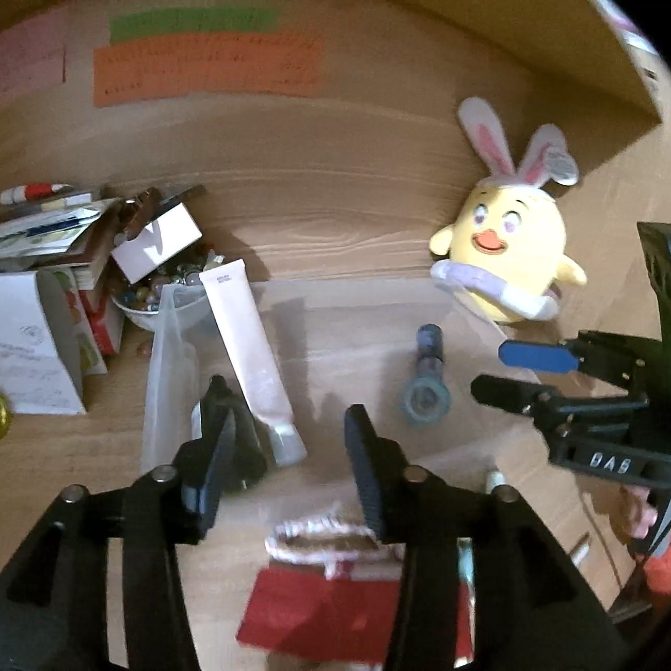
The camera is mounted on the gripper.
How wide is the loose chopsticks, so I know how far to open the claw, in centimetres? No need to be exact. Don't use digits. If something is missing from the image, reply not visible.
not visible
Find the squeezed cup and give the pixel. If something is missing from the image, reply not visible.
not visible
